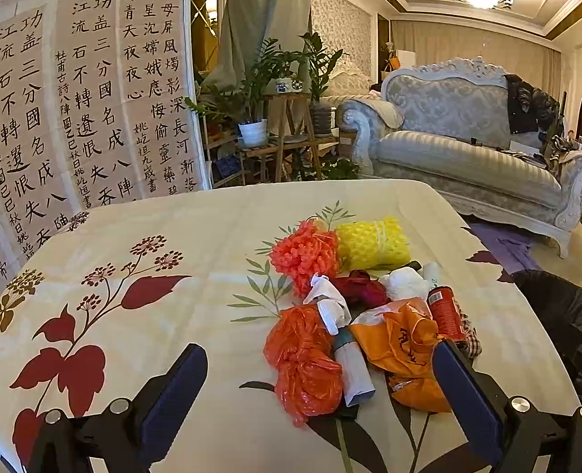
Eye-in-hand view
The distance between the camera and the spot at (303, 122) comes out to 62.0 inches.
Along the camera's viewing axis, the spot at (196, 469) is 4.8 inches out.
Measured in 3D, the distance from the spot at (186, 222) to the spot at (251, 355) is 10.8 inches.
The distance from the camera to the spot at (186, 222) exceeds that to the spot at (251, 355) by 8.4 inches.
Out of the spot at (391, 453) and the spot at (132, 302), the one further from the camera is the spot at (132, 302).
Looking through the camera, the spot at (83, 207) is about 33.2 inches away.
